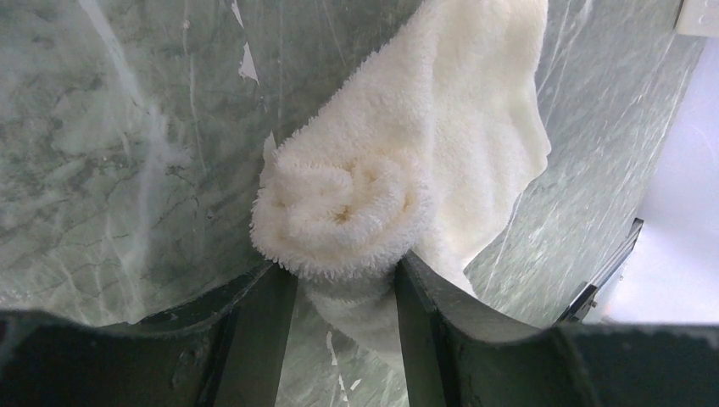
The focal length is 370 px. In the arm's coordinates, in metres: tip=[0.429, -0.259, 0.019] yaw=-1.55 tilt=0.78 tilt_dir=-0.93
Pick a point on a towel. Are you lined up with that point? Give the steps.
Towel: pixel (400, 175)
Spot straight below the gripper: (343, 248)
Error right in the image ≈ 0.016 m
Error up in the image ≈ 0.033 m
Image right, in the arm's axes = (cos(yaw), sin(yaw)) = (cos(-1.55), sin(-1.55)) = (0.021, -1.000)
Image up, in the arm's axes = (-sin(yaw), cos(yaw)) = (1.000, 0.021)
Move = error right × image right + error up × image up = 0.016 × (0.021, -1.000) + 0.033 × (1.000, 0.021) = (0.033, -0.015) m
Target = tip + move = (0.429, -0.259) + (0.033, -0.015) = (0.462, -0.274) m
Distance to move = √(0.033² + (-0.015)²) = 0.036 m
Lined up (within 0.02 m)? 0.036 ≥ 0.02, so no
